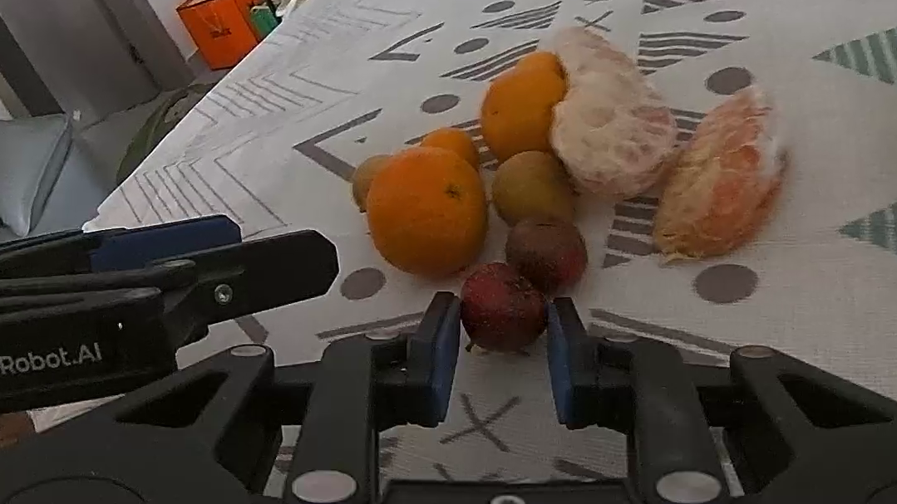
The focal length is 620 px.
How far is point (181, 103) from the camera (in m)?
2.390
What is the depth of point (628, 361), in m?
0.095
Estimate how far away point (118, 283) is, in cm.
11.5
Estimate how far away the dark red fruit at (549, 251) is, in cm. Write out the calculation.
Physical size ≈ 2.5 cm
Edge pixels: (516, 224), (581, 277)
Size in the image = √((581 − 516)² + (277 − 224)²) = 84 px
Distance from the camera = focal length × physical size / size in the image = 620 × 2.5 / 84 = 18.5 cm
